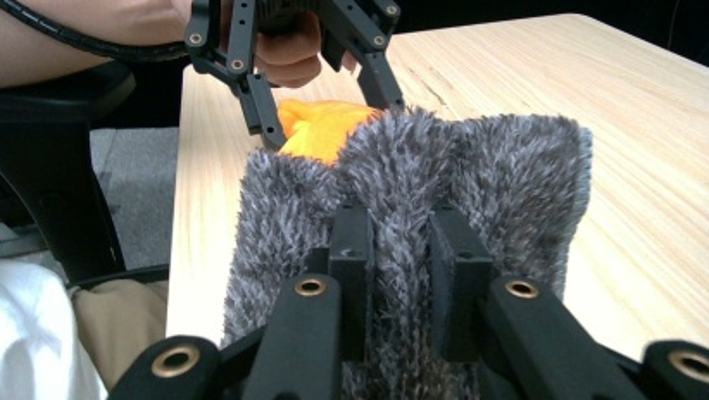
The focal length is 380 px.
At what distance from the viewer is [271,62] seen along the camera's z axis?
9.44 inches

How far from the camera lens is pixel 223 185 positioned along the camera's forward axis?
0.991 ft

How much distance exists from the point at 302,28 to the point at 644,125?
0.336 m

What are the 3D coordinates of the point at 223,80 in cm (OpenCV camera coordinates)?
(-6.1, -5.6, 17.4)

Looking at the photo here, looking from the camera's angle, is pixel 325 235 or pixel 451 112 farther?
pixel 451 112

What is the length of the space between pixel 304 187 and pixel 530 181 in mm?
56

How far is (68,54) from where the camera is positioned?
0.295 meters

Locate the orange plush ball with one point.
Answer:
(325, 123)

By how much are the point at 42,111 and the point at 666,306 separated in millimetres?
464

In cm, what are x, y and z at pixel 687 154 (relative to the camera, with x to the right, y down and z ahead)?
(28.9, -4.0, 32.1)

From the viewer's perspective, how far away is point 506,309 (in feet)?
0.208

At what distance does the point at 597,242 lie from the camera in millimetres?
251

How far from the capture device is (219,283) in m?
0.234

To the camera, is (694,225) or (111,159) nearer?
(694,225)

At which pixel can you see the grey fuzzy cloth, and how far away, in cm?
(509, 181), 9.2 cm

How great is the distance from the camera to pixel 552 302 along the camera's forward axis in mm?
65

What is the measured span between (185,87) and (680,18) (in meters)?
1.554

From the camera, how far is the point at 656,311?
0.700ft

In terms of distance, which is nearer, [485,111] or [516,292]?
[516,292]
